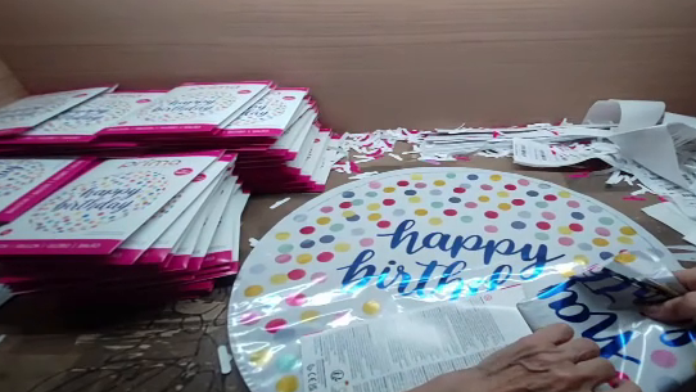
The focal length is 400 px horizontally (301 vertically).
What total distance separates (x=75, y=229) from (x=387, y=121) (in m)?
0.458

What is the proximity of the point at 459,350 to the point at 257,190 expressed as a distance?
358 millimetres

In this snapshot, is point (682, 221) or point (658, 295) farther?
point (682, 221)

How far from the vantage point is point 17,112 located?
59.4cm

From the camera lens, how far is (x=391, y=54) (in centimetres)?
59.3

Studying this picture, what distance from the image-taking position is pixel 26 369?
1.270 feet

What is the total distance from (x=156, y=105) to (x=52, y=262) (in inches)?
11.13

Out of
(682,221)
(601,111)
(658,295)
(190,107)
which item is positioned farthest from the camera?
(601,111)

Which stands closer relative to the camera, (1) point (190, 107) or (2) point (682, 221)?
(2) point (682, 221)

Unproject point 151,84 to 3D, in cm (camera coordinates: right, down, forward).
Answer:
(-29.7, -23.3, 69.2)

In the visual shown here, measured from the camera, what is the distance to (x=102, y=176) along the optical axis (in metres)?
0.487

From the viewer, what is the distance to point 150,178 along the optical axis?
18.20 inches

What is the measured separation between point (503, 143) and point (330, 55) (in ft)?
1.048

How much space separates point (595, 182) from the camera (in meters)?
0.508

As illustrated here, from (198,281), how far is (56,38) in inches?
21.24

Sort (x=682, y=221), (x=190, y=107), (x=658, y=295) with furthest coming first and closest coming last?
(x=190, y=107) → (x=682, y=221) → (x=658, y=295)

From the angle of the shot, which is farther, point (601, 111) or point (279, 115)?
point (601, 111)

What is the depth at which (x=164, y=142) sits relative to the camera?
1.645ft

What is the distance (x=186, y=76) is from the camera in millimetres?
681

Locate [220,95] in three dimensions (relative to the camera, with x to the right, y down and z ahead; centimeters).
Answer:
(-16.1, -17.9, 56.9)

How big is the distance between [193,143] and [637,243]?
0.519 m

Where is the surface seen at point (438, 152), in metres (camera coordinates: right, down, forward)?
(0.144, -0.092, 0.615)

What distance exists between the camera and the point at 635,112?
52.5cm
